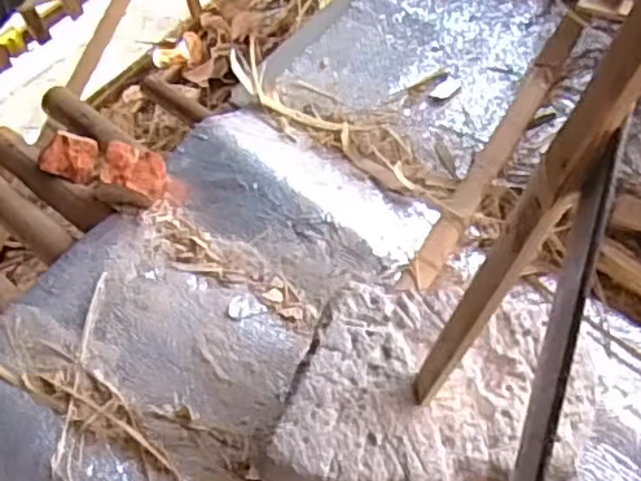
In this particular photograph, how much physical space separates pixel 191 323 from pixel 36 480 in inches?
7.02

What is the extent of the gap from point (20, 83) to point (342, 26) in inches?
80.52

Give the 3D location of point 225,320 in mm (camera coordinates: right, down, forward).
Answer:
(-86, 72, 666)

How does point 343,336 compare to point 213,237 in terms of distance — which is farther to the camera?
point 213,237

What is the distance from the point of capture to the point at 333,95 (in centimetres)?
85.0

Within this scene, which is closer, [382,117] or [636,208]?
[636,208]

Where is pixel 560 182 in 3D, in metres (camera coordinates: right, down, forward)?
(0.094, -0.023, 0.294)

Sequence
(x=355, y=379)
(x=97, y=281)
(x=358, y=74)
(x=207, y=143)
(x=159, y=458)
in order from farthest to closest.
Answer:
(x=358, y=74)
(x=207, y=143)
(x=97, y=281)
(x=159, y=458)
(x=355, y=379)

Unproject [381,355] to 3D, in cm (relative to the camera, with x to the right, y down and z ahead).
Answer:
(4.3, 8.2, 52.8)

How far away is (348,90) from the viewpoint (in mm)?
854

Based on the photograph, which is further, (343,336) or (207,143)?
(207,143)

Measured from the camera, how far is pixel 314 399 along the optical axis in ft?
1.680

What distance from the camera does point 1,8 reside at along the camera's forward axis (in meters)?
0.971

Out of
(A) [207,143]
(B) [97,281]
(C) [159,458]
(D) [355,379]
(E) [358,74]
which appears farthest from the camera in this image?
(E) [358,74]

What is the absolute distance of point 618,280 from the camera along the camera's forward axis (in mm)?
664

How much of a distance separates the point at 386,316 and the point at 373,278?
0.465ft

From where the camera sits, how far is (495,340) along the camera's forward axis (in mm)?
537

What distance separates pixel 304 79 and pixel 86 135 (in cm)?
26.0

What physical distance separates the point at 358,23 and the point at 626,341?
1.623ft

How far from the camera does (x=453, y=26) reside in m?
0.895

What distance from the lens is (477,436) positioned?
19.85 inches

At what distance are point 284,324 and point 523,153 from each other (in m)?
0.317

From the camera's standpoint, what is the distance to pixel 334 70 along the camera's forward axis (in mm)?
871
